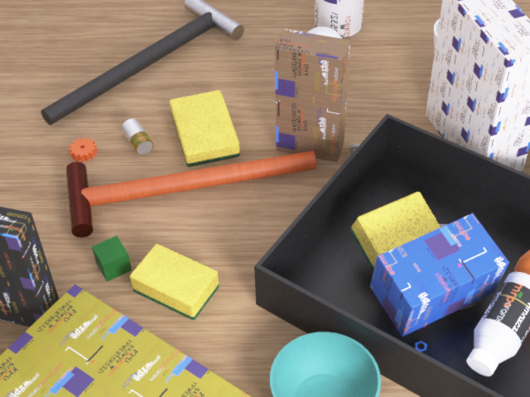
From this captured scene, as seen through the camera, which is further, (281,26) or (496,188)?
(281,26)

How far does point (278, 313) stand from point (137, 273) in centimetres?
17.4

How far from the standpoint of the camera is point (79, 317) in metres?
1.026

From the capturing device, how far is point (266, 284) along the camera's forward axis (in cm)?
105.6

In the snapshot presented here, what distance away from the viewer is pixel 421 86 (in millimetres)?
1351

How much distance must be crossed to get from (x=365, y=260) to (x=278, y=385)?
21.7 centimetres

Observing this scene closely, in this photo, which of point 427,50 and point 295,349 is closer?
point 295,349

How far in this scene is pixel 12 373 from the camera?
0.980m

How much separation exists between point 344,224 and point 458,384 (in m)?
0.290

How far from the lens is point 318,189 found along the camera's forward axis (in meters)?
1.221

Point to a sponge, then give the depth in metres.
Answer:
(175, 281), 1.087 metres

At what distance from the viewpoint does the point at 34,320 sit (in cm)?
107.2

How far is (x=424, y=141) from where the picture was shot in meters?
1.190

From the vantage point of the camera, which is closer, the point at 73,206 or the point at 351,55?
the point at 73,206

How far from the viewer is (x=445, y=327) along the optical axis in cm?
107.2

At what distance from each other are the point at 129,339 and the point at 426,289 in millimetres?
325

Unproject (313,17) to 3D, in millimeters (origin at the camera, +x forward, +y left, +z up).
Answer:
(1464, -76, 286)

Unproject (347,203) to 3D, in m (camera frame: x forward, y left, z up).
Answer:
(1.200, -0.107, -0.007)
